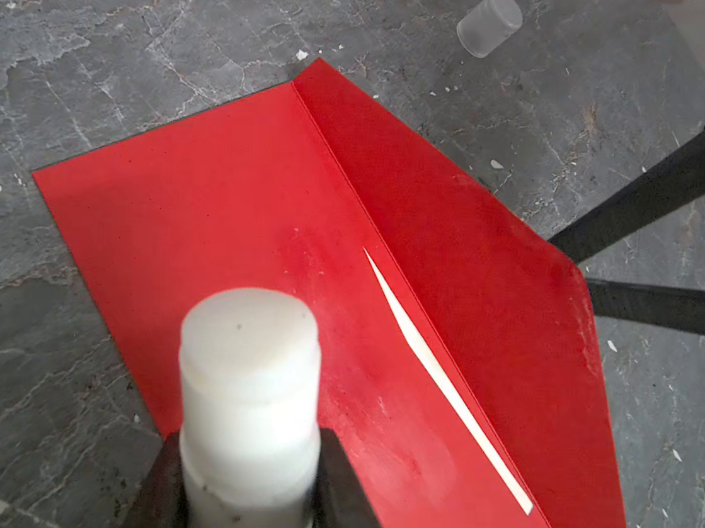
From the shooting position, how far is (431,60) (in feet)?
0.803

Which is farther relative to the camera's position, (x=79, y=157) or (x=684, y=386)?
(x=684, y=386)

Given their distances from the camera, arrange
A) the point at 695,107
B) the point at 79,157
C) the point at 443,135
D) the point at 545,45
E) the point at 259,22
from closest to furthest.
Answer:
1. the point at 79,157
2. the point at 259,22
3. the point at 443,135
4. the point at 545,45
5. the point at 695,107

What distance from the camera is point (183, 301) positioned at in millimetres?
129

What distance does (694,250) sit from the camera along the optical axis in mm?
354

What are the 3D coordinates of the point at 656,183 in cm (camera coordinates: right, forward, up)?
(8.6, 14.7, 2.3)

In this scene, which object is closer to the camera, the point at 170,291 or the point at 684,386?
the point at 170,291

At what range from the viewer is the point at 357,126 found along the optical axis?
0.173 m

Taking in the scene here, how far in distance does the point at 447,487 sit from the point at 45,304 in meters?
0.150

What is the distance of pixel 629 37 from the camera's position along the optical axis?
422 millimetres

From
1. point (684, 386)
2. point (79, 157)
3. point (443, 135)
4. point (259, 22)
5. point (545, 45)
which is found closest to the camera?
point (79, 157)

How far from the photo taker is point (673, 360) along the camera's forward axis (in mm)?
293

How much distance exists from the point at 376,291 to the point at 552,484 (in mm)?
93

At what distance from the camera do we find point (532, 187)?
26.4cm

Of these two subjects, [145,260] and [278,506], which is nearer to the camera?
[278,506]

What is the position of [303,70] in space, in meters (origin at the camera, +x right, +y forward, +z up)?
(-0.023, 0.186, 0.083)

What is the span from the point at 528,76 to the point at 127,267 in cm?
28.0

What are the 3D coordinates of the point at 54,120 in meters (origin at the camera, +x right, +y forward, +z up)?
(-0.097, 0.116, 0.044)

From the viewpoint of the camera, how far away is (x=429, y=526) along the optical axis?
0.164 metres

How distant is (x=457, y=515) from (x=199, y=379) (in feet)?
0.466

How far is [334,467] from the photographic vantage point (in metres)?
0.088

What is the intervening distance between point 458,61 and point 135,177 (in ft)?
0.672

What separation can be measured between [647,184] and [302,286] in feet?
0.357
